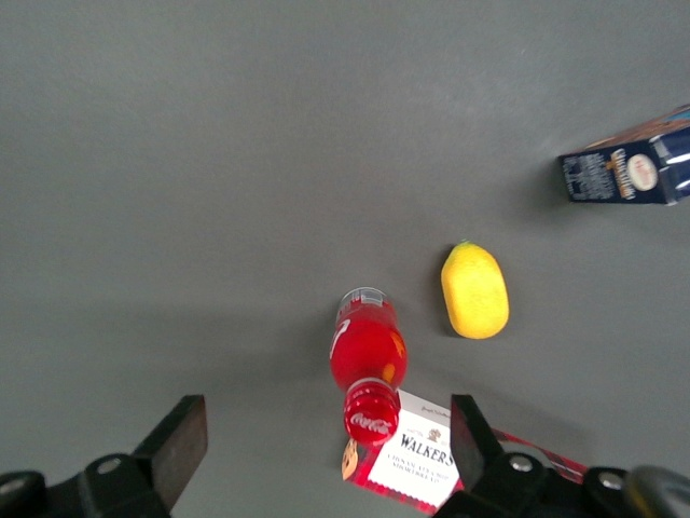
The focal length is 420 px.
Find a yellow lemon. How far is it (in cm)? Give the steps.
Pixel: (474, 289)
Opposite edges: (463, 242), (486, 338)
Span in pixels = √((486 − 463)² + (338 − 242)²) = 99 px
True span ≈ 8.4 cm
Distance = focal length × true span / span in pixels = 420 × 8.4 / 99 = 35.6 cm
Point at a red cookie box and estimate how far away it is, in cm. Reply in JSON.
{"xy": [415, 453], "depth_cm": 36.2}
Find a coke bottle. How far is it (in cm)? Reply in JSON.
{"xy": [367, 362], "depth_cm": 24.9}
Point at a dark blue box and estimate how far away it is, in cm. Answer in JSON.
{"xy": [631, 173], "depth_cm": 27.7}
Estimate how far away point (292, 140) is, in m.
0.362
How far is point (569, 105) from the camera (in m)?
0.359
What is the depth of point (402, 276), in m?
0.380
